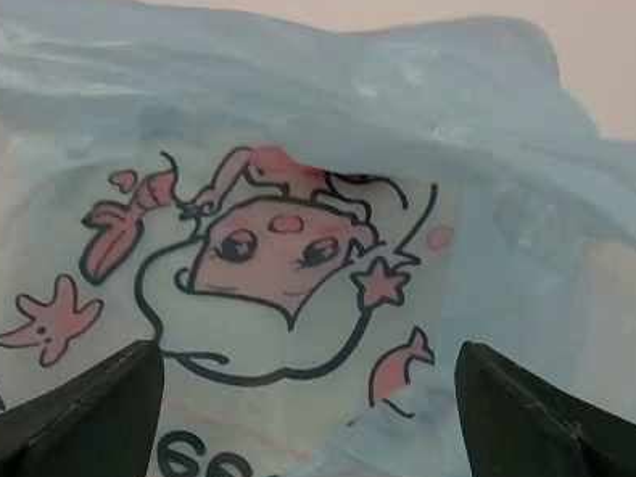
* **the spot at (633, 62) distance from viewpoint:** 410 millimeters
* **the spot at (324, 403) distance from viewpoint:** 292 millimeters
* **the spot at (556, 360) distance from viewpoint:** 286 millimeters
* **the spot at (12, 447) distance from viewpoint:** 81 millimeters
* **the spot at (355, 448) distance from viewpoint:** 271 millimeters
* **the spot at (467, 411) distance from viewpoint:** 137 millimeters
